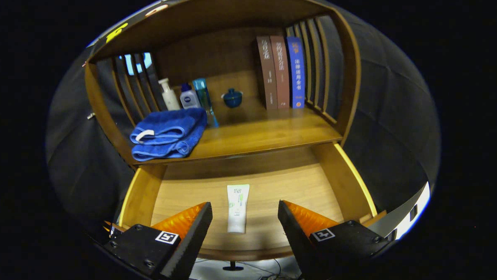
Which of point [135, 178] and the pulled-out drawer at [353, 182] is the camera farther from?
Point [135, 178]

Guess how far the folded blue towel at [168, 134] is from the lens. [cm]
26.3 cm

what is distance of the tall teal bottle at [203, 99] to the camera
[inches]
15.3 in

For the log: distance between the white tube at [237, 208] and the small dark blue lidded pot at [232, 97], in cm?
35.9 cm

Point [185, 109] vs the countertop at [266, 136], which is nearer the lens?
The countertop at [266, 136]

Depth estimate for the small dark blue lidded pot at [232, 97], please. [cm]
41.7 cm

